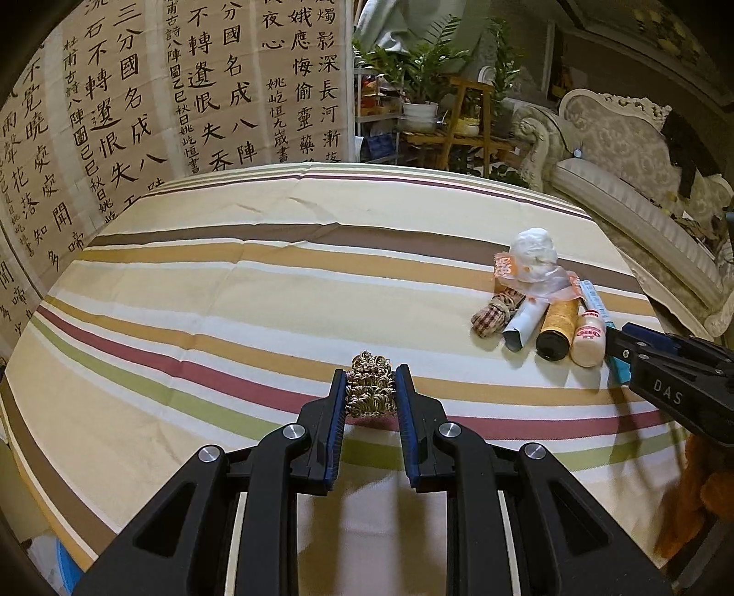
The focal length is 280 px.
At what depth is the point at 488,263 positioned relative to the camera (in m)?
0.21

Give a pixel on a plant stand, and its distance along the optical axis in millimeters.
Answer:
[459,115], 972 millimeters

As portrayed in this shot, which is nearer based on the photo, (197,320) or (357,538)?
(357,538)

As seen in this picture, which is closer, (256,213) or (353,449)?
(353,449)

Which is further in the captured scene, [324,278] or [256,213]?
[256,213]

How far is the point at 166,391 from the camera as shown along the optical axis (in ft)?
0.43

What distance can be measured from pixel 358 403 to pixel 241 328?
0.327 ft

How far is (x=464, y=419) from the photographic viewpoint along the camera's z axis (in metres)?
0.13

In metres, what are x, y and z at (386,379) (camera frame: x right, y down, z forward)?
(0.006, 0.030, 0.115)

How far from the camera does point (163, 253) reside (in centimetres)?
22.6

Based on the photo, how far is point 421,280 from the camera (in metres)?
0.20

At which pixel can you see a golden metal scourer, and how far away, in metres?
(369, 384), 0.114 metres

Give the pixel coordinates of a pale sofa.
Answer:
(633,151)

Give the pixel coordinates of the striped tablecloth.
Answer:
(230,294)

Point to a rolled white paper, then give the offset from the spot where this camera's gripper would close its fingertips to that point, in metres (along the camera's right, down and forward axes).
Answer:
(523,321), offset (0.093, -0.026, 0.022)

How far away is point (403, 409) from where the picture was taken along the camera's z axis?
0.304 feet

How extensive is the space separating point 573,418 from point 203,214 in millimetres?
390

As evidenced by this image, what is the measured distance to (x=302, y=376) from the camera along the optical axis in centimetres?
14.6

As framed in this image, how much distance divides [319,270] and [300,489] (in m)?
0.16

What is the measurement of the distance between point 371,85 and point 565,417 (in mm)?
1687

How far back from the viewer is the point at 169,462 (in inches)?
4.09

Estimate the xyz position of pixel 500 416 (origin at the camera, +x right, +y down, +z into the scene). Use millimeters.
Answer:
(68, 57, 129)

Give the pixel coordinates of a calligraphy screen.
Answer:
(138, 101)
